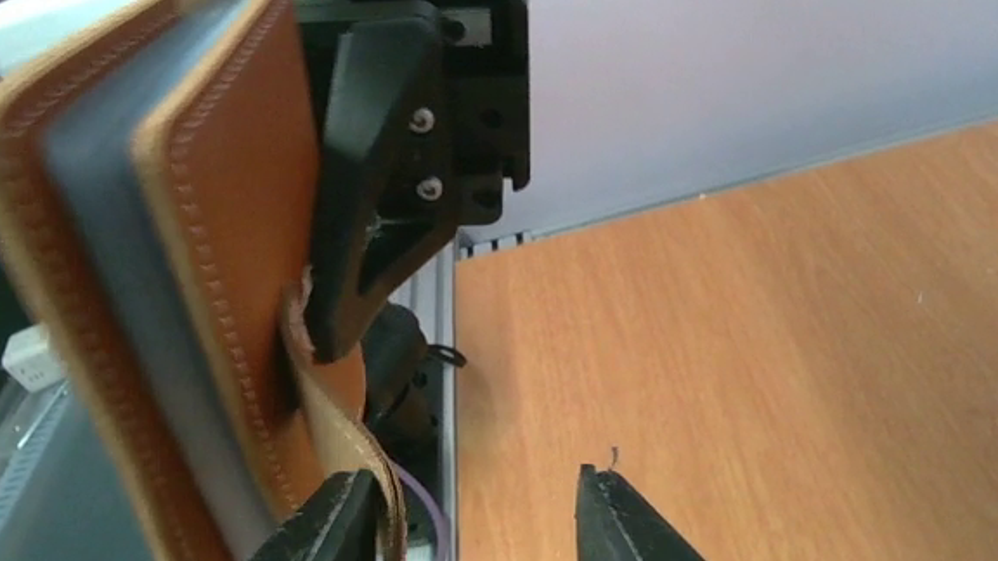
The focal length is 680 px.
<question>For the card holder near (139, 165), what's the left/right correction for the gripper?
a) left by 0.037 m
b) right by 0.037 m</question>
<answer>a) left by 0.037 m</answer>
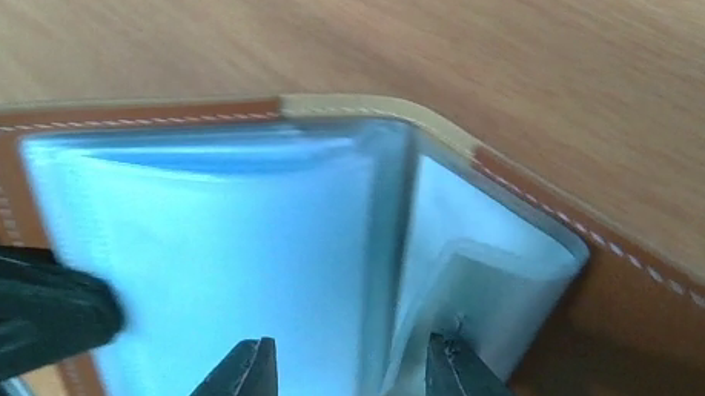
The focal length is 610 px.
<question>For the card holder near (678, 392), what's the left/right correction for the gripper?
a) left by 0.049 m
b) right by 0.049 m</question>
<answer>b) right by 0.049 m</answer>
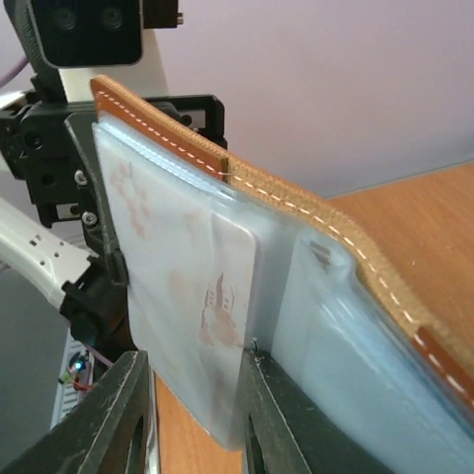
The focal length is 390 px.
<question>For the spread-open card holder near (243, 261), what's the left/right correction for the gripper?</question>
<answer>Right by 0.010 m.</answer>
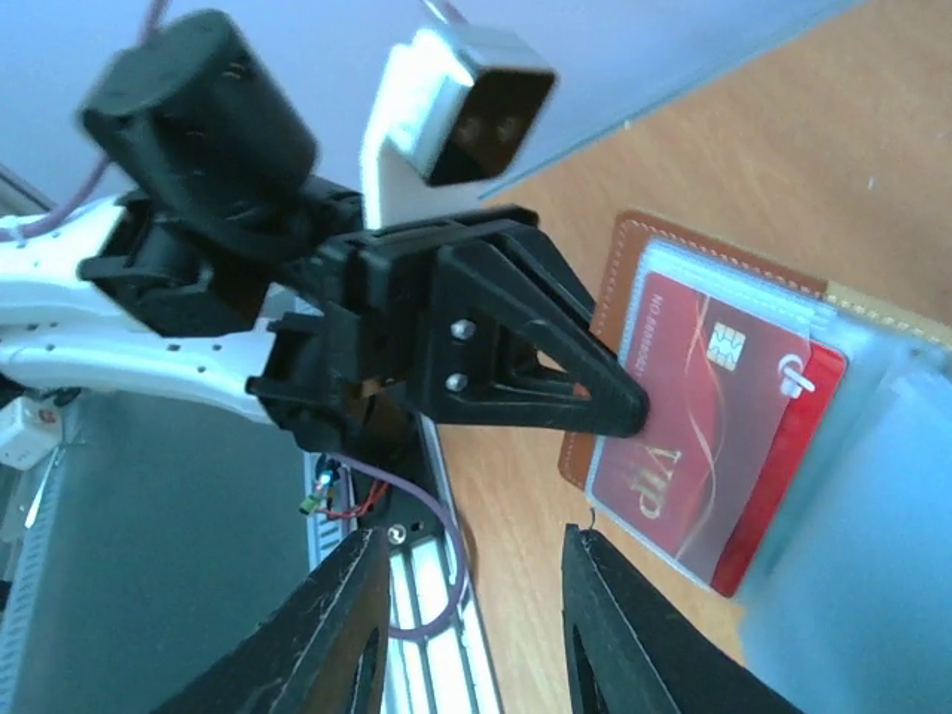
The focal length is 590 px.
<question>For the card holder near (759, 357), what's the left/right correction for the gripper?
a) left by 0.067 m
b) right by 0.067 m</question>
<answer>b) right by 0.067 m</answer>
